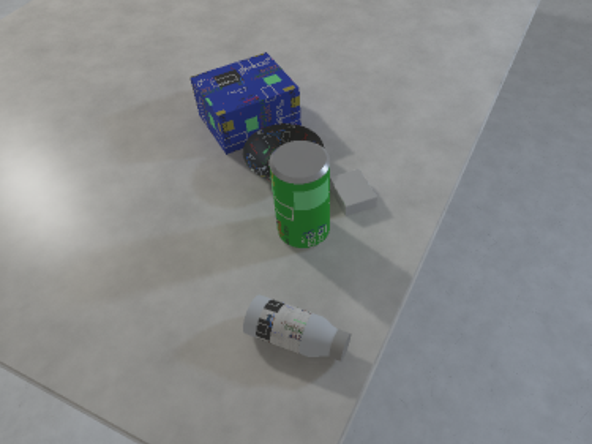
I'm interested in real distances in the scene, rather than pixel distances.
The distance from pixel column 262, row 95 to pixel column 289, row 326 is 343 mm.
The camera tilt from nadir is 40 deg.
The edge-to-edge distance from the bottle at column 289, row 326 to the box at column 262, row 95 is 259 mm.
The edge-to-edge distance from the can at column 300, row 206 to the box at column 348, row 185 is 24 mm.
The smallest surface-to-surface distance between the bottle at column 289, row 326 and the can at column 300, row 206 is 88 mm.
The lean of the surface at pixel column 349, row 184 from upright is 90 deg.
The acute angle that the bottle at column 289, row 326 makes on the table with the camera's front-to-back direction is 63 deg.
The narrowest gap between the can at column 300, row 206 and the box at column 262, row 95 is 142 mm.
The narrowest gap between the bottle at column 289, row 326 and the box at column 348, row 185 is 160 mm.
